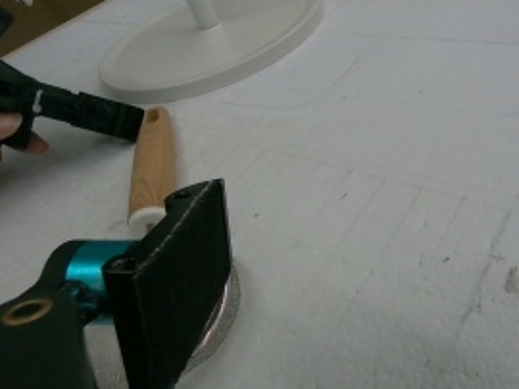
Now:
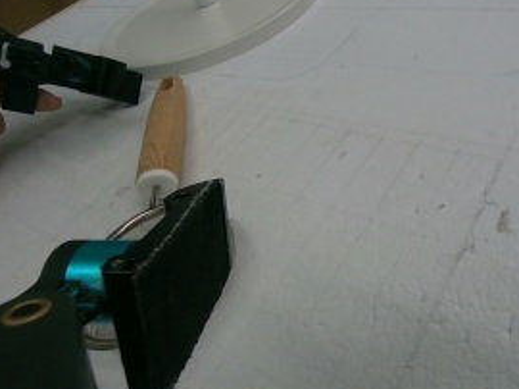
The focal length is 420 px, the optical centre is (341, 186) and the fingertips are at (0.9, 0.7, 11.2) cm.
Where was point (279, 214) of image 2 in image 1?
[277, 259]
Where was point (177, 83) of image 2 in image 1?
[163, 115]
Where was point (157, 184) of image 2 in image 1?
[150, 223]
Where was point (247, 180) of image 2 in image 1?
[244, 219]
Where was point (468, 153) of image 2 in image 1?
[474, 200]
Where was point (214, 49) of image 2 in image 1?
[215, 73]
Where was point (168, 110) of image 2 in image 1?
[157, 144]
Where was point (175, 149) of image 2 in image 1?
[168, 184]
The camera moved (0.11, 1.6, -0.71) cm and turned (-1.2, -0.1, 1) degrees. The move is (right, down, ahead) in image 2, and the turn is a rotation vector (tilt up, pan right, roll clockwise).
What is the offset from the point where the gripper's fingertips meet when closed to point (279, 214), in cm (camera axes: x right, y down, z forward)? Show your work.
Same point in image 1: (277, 259)
Lens distortion: small
With the camera's turn undone = (277, 259) rotated by (1.2, 0.1, -1) degrees = (279, 251)
Parallax in y = 251 - 214 = 37 px
Pixels from centre = 251 - 186 = 65 px
Depth = (focal length × move down - pixels from centre × move ahead) / parallax = (420 × 1.6 - 65 × (-0.71)) / 37 = (672 - (-46.15)) / 37 = 718.15 / 37 = 19.4 cm
Right of the camera = (x - centre x) × depth / focal length = (279 - 341) × 19.4 / 420 = -2.9 cm
Down from the camera = (y - centre y) × depth / focal length = (214 - 186) × 19.4 / 420 = 1.3 cm
From the fingertips = (right, down, depth) - fingertips = (-2.9, 1.3, 19.4) - (0.9, 0.7, 11.2) = (-3.8, 0.6, 8.2) cm
Between the fingers? no
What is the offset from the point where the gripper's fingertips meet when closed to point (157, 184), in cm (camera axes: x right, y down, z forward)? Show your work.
Same point in image 1: (150, 223)
Lens distortion: small
With the camera's turn undone = (150, 223) rotated by (1.2, 0.1, -1) degrees = (152, 217)
Parallax in y = 217 - 184 = 33 px
Pixels from centre = 217 - 186 = 31 px
Depth = (focal length × move down - pixels from centre × move ahead) / parallax = (420 × 1.6 - 31 × (-0.71)) / 33 = (672 - (-22.01)) / 33 = 694.01 / 33 = 21.0 cm
Right of the camera = (x - centre x) × depth / focal length = (157 - 341) × 21.0 / 420 = -9.2 cm
Down from the camera = (y - centre y) × depth / focal length = (184 - 186) × 21.0 / 420 = -0.1 cm
From the fingertips = (right, down, depth) - fingertips = (-9.2, -0.1, 21.0) - (0.9, 0.7, 11.2) = (-10.1, -0.8, 9.8) cm
Between the fingers? no
